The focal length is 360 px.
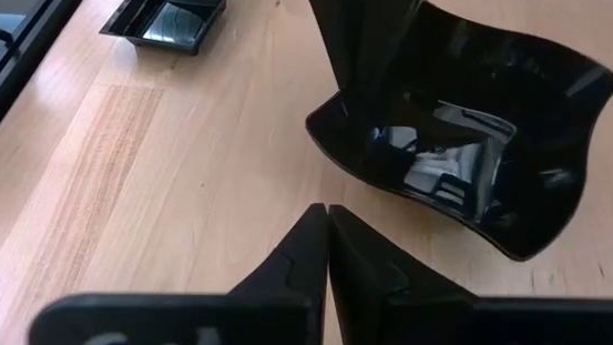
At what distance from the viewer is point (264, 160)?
16.9cm

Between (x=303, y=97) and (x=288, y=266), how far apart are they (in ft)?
0.43

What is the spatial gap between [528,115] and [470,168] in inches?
1.25

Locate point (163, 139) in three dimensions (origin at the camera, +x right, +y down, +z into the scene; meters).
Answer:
(-0.072, -0.017, 0.179)

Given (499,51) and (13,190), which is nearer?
(499,51)

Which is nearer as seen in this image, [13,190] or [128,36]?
[13,190]

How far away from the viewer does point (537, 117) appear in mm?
149

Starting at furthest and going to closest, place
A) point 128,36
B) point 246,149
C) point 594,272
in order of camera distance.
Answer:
1. point 128,36
2. point 246,149
3. point 594,272

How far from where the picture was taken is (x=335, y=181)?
161 mm

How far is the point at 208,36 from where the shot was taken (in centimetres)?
21.3

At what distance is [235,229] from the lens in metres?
0.15

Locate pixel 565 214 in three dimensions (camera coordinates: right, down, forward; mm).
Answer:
(93, 15, 132)

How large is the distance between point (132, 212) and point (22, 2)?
1.88m

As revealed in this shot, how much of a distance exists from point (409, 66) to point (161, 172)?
4.88 inches

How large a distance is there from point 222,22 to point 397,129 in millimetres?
129

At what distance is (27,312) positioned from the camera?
0.14m

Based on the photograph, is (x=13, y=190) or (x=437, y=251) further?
(x=13, y=190)

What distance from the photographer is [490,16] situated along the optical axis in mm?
201

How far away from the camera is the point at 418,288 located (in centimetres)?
6.1

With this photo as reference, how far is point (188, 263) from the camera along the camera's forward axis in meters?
0.15

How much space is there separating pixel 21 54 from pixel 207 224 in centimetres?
17.7

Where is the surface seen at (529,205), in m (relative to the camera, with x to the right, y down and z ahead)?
(0.085, 0.013, 0.140)

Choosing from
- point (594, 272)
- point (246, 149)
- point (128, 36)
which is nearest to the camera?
point (594, 272)
